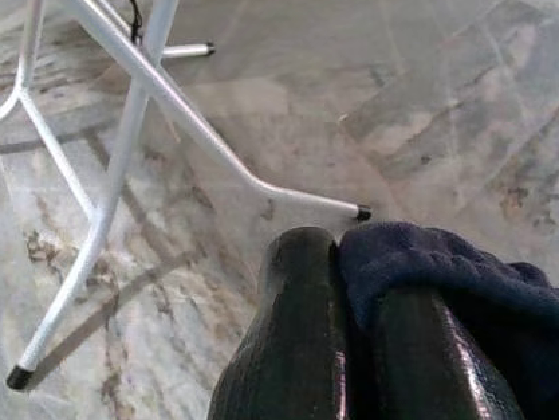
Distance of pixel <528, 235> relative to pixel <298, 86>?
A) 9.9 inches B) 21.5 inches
B
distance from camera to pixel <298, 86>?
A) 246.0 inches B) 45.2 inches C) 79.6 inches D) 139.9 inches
B
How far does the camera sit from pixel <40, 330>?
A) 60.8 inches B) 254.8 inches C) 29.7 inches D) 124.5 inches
C
